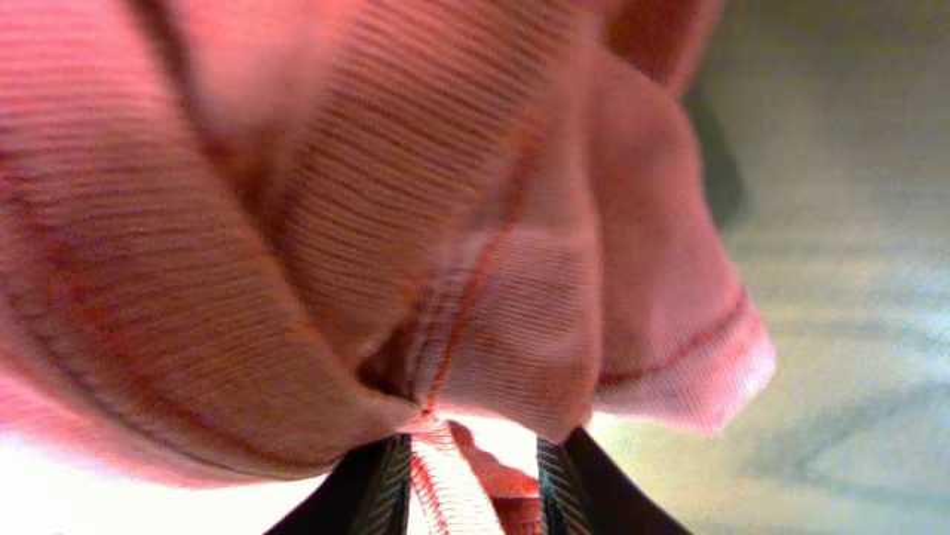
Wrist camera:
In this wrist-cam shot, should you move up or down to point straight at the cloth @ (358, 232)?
up
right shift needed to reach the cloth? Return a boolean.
False
